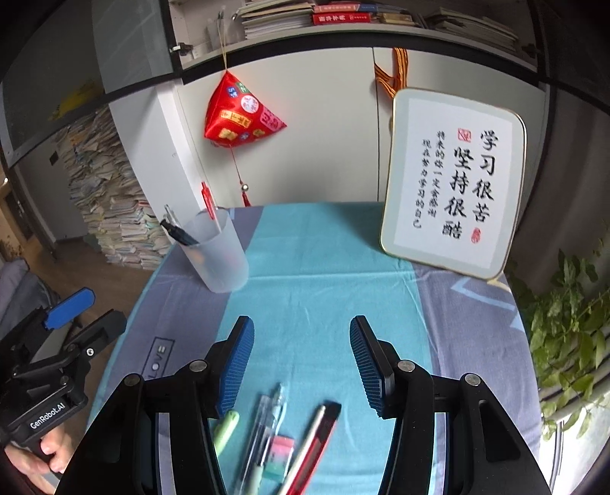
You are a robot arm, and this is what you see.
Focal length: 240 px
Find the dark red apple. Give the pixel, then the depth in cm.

Not in frame.

Along the viewing direction, how far away is pixel 382,109? No need to be exact.

45 cm.

Give me the range from the camera to pixel 138,114. No need to be exact.

45 cm.

